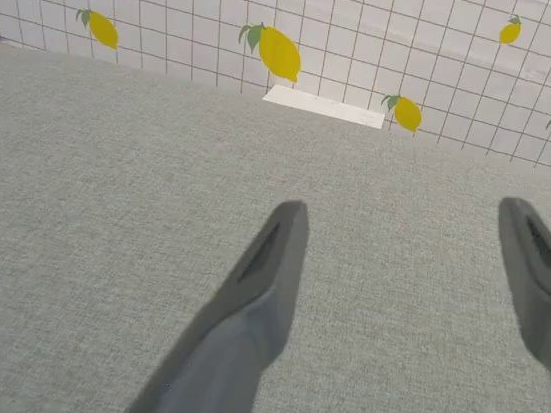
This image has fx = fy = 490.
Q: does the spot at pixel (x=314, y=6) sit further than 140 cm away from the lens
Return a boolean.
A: false
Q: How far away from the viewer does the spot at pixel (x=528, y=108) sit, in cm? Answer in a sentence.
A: In camera coordinates, the spot at pixel (x=528, y=108) has a depth of 79.6 cm.
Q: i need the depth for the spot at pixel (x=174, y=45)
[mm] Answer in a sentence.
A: Along the camera's viewing axis, the spot at pixel (x=174, y=45) is 948 mm out.
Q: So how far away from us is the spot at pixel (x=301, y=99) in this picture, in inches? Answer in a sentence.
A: The distance between the lens and the spot at pixel (x=301, y=99) is 35.3 in.
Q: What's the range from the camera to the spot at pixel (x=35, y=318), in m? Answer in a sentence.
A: The z-distance from the camera to the spot at pixel (x=35, y=318) is 0.220 m.
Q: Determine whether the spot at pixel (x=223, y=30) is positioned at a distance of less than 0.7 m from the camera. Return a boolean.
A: false
